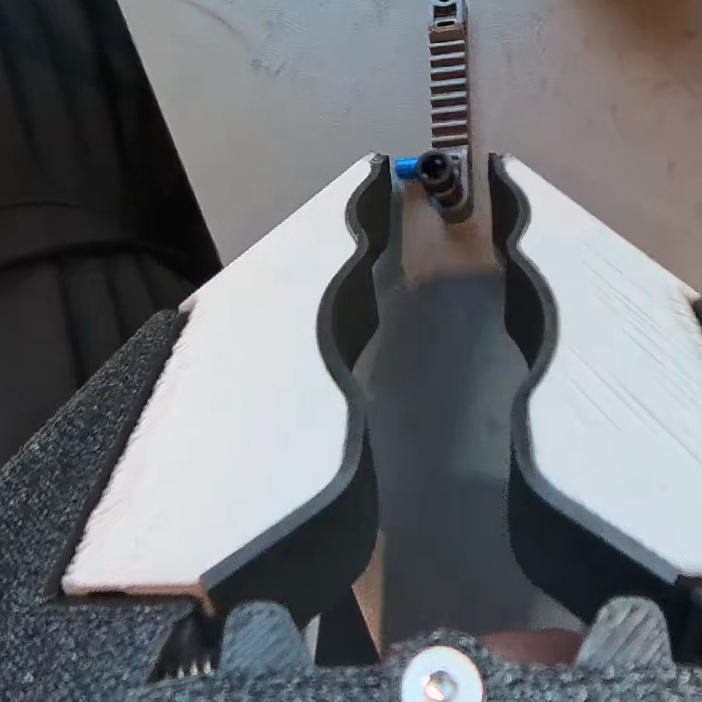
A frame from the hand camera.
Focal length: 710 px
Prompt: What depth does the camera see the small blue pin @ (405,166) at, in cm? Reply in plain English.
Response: The distance between the lens and the small blue pin @ (405,166) is 14.9 cm.

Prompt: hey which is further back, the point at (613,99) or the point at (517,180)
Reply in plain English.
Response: Comparing the point at (613,99) with the point at (517,180), the object at greater depth is the point at (613,99).

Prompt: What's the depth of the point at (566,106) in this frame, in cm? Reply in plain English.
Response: The point at (566,106) lies at roughly 14.4 cm from the camera.

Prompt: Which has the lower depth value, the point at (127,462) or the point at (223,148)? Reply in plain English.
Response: Looking at the point at (127,462) and the point at (223,148), the camera sits closer to the point at (127,462).

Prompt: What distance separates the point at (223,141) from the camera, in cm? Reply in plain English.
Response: Measured from the camera, the point at (223,141) is 16.8 cm away.

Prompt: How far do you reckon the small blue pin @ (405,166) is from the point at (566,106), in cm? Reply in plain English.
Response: The distance separating the small blue pin @ (405,166) and the point at (566,106) is roughly 3.8 cm.

